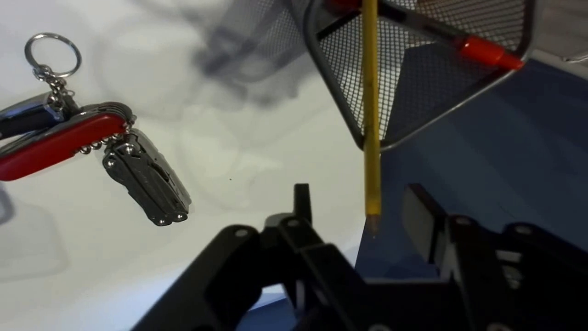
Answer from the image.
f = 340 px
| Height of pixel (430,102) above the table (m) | 0.113 |
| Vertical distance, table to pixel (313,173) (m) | 0.000 |
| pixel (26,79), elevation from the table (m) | 0.000 |
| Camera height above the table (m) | 0.224 |
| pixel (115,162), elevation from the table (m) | 0.016 |
